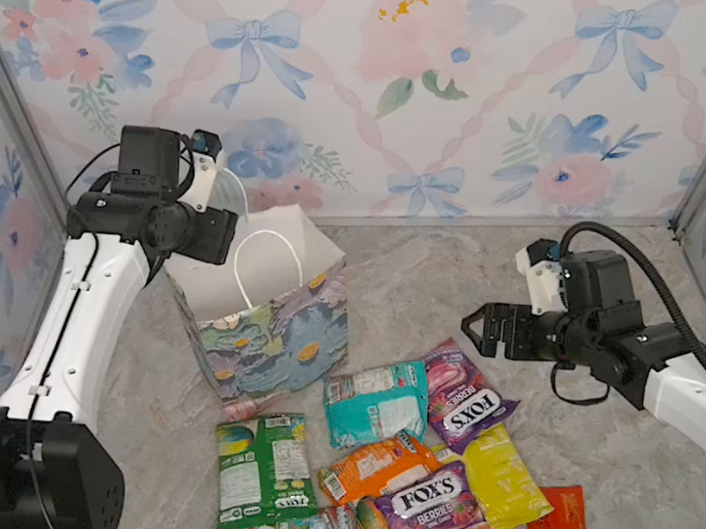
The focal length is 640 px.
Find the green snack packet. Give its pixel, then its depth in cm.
(264, 469), 88.6 cm
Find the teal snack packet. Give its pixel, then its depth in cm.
(375, 406), 94.6 cm
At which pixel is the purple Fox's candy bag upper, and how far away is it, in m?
(463, 405), 0.957 m
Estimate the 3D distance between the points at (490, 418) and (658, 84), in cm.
60.8
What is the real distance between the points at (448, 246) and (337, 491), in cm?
52.2
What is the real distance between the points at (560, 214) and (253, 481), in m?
0.790
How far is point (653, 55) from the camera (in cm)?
100.7
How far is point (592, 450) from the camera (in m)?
0.946
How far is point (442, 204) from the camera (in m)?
1.244
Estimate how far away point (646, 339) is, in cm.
61.7
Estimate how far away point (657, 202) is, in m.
1.244
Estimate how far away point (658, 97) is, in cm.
105.8
